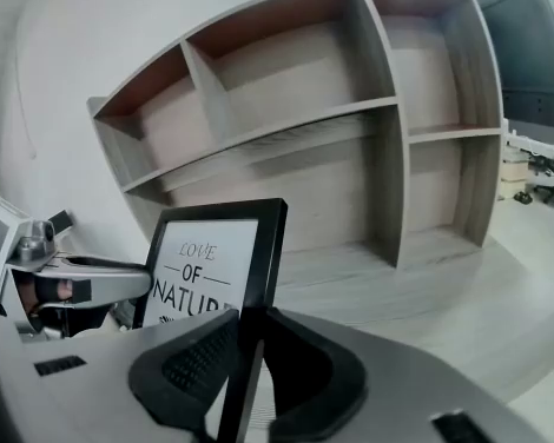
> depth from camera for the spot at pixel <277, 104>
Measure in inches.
From where the picture was taken, the spot at pixel <277, 104> is about 14.1 in away.
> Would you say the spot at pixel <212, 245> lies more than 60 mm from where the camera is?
yes
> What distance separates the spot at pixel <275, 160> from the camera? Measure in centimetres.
The depth of the spot at pixel <275, 160> is 41.8 cm.
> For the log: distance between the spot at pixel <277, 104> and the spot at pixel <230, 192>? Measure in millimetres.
The spot at pixel <277, 104> and the spot at pixel <230, 192> are 254 mm apart.
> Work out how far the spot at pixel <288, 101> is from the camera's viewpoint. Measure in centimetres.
From the viewpoint of this photo, the spot at pixel <288, 101> is 35.4 cm away.
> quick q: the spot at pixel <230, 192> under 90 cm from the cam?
yes
